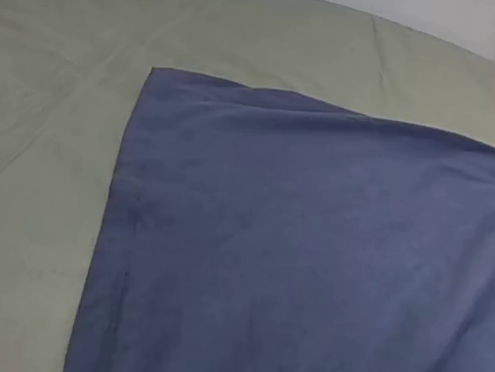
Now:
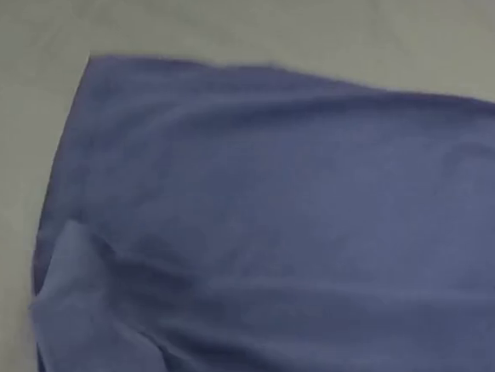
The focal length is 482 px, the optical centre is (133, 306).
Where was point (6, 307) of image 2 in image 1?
[87, 214]
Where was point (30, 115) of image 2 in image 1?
[103, 101]
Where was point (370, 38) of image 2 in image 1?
[377, 87]
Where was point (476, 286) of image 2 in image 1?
[445, 252]
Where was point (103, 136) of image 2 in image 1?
[162, 122]
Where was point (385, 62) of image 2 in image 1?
[387, 105]
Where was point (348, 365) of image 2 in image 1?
[343, 281]
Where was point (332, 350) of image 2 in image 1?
[331, 269]
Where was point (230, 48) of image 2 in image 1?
[261, 79]
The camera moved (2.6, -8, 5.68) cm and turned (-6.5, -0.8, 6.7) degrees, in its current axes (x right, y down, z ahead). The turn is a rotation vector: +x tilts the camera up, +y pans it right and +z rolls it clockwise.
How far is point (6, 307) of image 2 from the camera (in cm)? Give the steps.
In image 1: (87, 214)
Lens distortion: small
Without the rotation = (87, 214) rotated by (6.5, 0.8, -6.7) degrees = (79, 162)
Shift in y = 162 - 307 = -145 px
Pixels from centre = 162 - 306 = -144 px
Depth = (focal length * move down - pixels from centre * move ahead) / shift = (482 * (-8) - (-144) * 5.68) / (-145) = (-3856 - (-817.92)) / (-145) = -3038.08 / (-145) = 21.0 cm
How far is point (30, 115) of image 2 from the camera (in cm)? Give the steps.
In image 1: (103, 101)
Lens distortion: too large to triangulate
Depth: about 29.2 cm
